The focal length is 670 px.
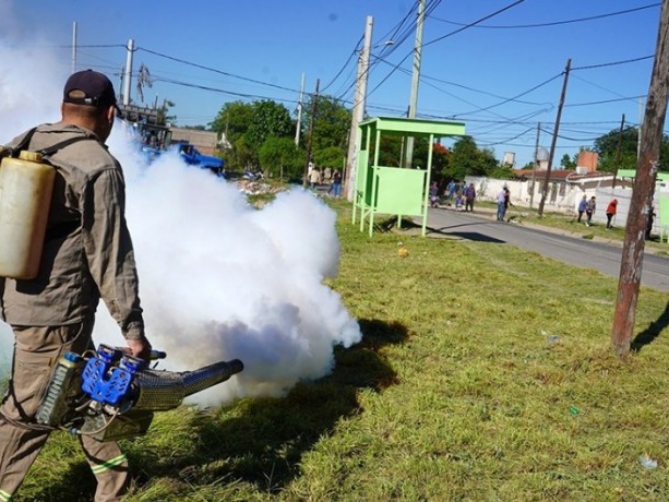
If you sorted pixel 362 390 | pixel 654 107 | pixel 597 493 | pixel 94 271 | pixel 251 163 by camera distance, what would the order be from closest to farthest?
1. pixel 94 271
2. pixel 597 493
3. pixel 362 390
4. pixel 654 107
5. pixel 251 163

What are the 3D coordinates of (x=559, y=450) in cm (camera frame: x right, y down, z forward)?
(143, 126, 425)

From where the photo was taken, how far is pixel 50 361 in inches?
108

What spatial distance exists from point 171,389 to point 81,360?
38cm

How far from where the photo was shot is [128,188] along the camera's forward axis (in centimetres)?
433

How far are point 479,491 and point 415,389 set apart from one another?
1492 mm

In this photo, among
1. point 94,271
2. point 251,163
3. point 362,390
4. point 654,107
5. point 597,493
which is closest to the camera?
point 94,271

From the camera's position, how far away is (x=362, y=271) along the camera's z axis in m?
10.5

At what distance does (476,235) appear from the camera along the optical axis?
800 inches

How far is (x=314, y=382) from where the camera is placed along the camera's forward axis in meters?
5.06

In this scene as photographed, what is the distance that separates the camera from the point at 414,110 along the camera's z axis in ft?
71.3

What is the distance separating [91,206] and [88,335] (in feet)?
1.89

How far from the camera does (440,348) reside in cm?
633

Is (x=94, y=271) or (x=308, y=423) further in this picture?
(x=308, y=423)

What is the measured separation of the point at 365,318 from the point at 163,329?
11.5 ft

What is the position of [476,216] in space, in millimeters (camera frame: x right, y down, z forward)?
(7143, -1729, 33756)

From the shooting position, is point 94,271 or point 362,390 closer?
point 94,271

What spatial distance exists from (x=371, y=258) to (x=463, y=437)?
801cm

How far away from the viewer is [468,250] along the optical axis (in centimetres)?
1434

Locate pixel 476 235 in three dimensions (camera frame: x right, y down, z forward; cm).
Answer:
(430, -48, 2032)

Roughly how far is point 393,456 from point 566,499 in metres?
0.99

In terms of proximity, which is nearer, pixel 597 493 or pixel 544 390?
pixel 597 493

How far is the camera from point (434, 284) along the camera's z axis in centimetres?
986
